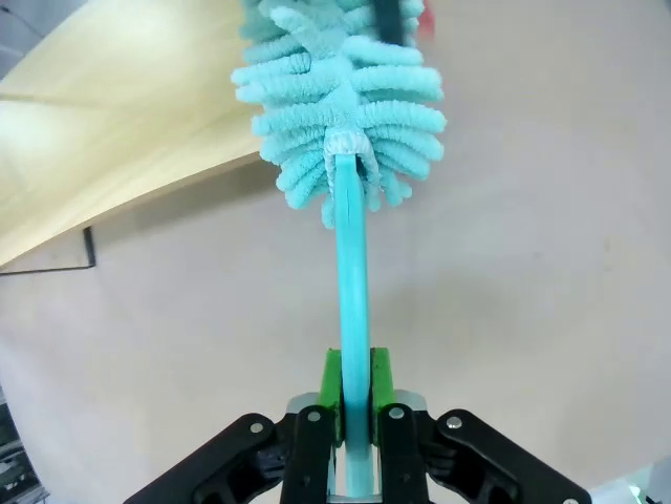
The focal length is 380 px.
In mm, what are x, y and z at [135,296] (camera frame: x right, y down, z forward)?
(-242, 43, 449)

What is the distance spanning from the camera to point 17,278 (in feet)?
1.854

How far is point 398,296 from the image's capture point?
33.8 centimetres

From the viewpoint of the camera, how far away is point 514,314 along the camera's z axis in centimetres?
30.4

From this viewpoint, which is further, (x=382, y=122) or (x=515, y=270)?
(x=515, y=270)

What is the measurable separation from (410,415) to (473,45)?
1.072ft

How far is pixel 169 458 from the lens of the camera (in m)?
0.455

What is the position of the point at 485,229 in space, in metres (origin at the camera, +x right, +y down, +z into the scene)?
(0.137, -0.028, 0.307)

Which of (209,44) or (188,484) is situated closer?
(188,484)

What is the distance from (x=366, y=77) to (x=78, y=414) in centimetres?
67.7

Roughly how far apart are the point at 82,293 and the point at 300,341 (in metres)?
0.356

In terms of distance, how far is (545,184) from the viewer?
0.936ft

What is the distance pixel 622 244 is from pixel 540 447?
0.204 m

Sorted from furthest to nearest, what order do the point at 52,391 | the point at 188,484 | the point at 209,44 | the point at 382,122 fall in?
1. the point at 52,391
2. the point at 209,44
3. the point at 382,122
4. the point at 188,484

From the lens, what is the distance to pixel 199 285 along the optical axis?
41.1 centimetres

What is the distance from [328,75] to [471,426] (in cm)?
12.4

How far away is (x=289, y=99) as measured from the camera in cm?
13.3

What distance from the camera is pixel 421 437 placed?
96 millimetres

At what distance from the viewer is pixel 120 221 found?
45.1 cm

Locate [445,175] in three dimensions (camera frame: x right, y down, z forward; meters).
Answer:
(0.104, -0.075, 0.316)

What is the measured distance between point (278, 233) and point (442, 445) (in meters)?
0.303

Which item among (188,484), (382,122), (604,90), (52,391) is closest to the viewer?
(188,484)

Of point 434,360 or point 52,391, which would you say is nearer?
point 434,360
